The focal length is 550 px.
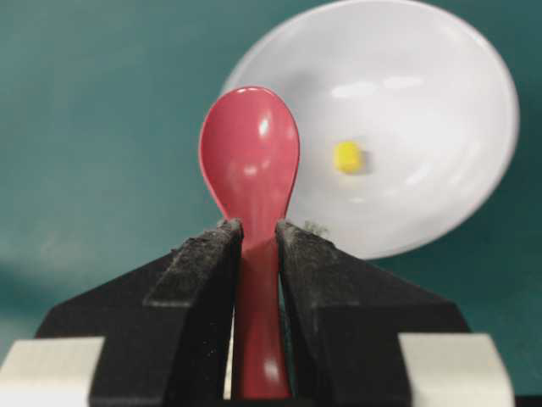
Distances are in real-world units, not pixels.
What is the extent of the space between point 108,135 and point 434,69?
0.742ft

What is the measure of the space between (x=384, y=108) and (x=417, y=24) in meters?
0.053

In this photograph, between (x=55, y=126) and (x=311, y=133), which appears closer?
(x=311, y=133)

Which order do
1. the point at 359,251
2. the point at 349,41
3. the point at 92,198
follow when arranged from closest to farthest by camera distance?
the point at 359,251, the point at 349,41, the point at 92,198

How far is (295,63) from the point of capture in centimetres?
33.3

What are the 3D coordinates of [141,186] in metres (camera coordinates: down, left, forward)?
(-0.017, 0.085, 0.374)

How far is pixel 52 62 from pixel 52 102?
38 mm

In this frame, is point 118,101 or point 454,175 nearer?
point 454,175

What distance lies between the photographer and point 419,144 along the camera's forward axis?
32.6 centimetres

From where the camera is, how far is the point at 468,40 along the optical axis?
28.8cm

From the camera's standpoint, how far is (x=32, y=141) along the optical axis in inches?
16.06

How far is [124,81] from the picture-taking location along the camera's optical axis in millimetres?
410

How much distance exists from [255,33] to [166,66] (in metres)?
0.070

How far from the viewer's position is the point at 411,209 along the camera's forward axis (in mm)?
296

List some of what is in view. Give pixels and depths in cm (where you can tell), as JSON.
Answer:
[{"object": "spoon", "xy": [250, 161]}, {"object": "bowl", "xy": [439, 170], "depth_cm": 30.8}]

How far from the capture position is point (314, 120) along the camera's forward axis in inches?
13.51

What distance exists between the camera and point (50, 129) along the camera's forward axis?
408 mm

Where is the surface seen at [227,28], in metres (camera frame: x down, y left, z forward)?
(-0.136, 0.030, 0.409)
